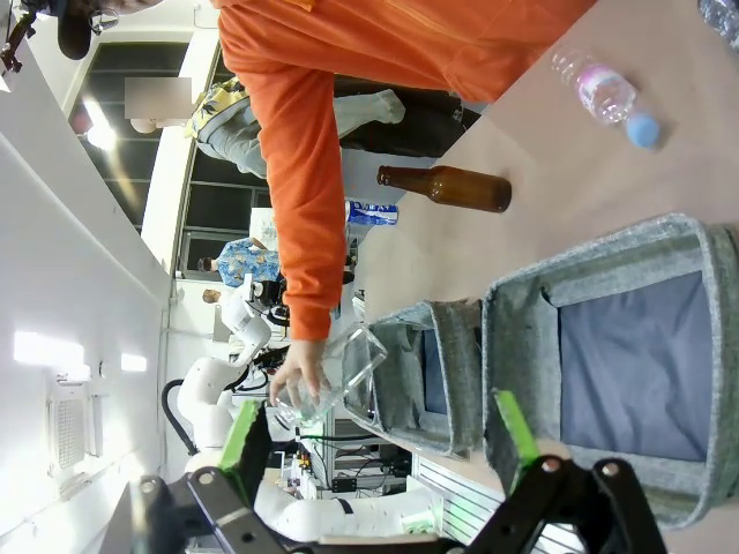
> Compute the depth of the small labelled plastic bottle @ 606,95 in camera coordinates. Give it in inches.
13.5 in
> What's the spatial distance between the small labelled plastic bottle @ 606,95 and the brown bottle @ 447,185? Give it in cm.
24.9 cm
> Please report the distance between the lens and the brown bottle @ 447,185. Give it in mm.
544 mm
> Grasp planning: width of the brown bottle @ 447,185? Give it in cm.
5.3 cm
